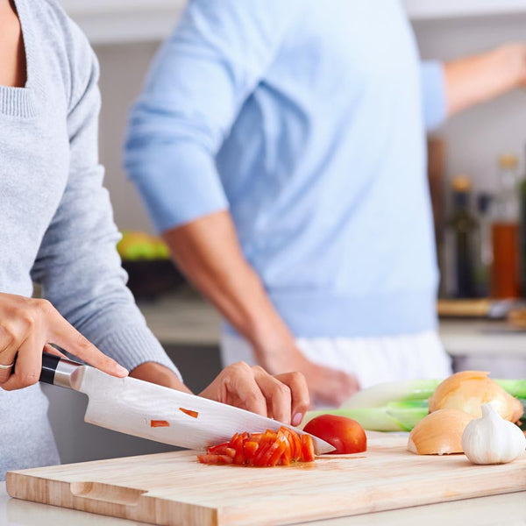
[request] What's the knife at 158,408's width?
A) 2 cm B) 5 cm
[reply] B
[request] Guess the length of the bottle at 507,233.
A) 26 cm B) 18 cm
[reply] A
[request] Estimate the distance that separates the bottle at 507,233 and the knife at 158,408.
A) 303 cm B) 163 cm C) 47 cm D) 87 cm
[reply] B
[request] closer to camera: the bottle at 507,233 or the knife at 158,408?
A) the knife B) the bottle
[reply] A
